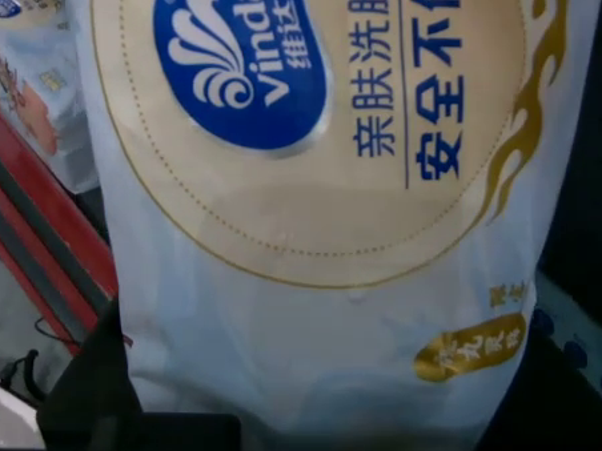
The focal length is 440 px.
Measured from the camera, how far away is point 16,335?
105.0 cm

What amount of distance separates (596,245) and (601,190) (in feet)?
0.151

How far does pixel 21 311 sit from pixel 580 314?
3.889ft

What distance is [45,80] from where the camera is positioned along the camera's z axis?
28.7 cm

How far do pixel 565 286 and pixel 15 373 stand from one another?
113.7 cm

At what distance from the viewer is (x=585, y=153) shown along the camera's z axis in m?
0.358

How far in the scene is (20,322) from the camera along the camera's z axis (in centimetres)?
106.5

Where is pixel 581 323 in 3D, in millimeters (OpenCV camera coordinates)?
(219, 78, 366)

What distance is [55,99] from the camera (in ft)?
0.931

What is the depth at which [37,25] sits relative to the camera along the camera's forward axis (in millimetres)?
307

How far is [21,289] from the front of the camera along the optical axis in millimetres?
1094

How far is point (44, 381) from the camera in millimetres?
1022

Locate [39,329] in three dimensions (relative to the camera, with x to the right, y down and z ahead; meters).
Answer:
(-0.664, 0.264, 1.064)

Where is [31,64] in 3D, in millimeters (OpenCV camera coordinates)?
(-188, -112, 291)

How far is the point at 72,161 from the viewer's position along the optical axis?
323 millimetres

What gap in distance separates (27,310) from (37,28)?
1001mm
